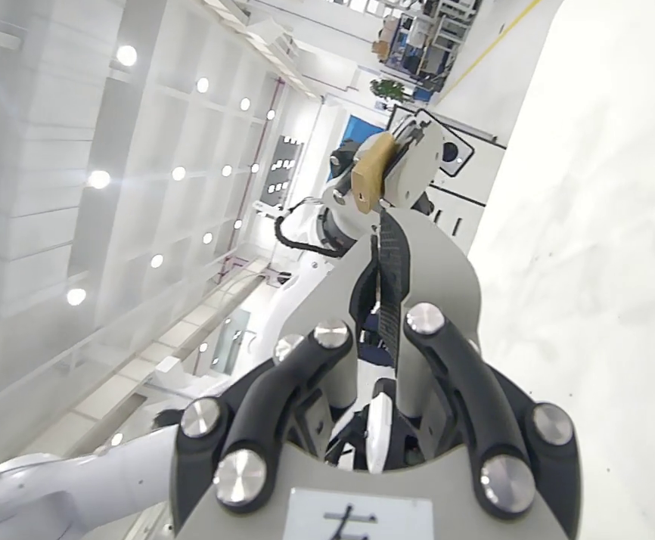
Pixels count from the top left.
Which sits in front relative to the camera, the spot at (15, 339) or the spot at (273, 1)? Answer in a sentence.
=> Between the spot at (15, 339) and the spot at (273, 1), the one more in the foreground is the spot at (15, 339).
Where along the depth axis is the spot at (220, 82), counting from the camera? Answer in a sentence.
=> The depth of the spot at (220, 82) is 533 centimeters.
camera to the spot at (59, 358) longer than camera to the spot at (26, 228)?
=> yes
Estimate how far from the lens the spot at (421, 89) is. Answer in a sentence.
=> The spot at (421, 89) has a depth from the camera of 538 centimeters.
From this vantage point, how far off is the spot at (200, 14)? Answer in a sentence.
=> In camera coordinates, the spot at (200, 14) has a depth of 444 centimeters.
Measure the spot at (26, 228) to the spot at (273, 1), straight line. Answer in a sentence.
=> The spot at (26, 228) and the spot at (273, 1) are 420 centimeters apart.
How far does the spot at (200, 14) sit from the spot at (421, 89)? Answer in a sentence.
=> As the crow flies, the spot at (421, 89) to the spot at (200, 14) is 335 centimeters.
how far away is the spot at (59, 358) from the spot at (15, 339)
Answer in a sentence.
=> The straight-line distance between the spot at (15, 339) and the spot at (59, 358) is 69 centimeters.
